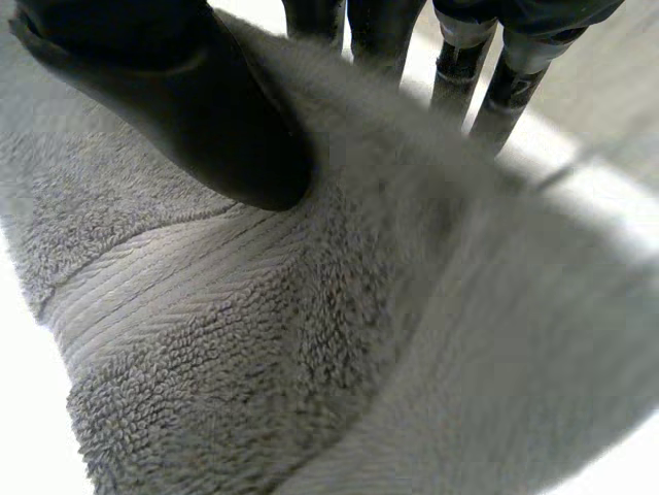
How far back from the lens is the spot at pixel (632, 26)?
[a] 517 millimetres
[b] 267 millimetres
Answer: [a]
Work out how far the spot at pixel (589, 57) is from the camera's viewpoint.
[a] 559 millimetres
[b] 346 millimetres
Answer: [a]
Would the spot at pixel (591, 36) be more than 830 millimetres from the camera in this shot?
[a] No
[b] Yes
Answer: [a]
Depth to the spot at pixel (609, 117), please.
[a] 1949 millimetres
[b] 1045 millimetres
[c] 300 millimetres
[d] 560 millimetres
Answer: [d]
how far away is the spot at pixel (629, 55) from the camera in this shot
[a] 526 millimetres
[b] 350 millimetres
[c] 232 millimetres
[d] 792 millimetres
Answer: [a]
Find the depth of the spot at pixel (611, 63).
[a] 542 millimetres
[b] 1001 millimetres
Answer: [a]
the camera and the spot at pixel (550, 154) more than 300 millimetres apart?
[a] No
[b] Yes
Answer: [b]
